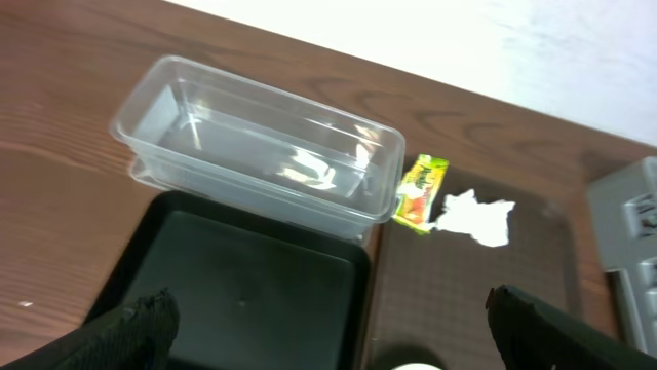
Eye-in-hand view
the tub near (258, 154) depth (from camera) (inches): 19
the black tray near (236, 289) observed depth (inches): 15
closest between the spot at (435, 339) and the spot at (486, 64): spot at (435, 339)
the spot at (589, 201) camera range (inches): 22
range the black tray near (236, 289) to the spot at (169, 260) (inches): 3
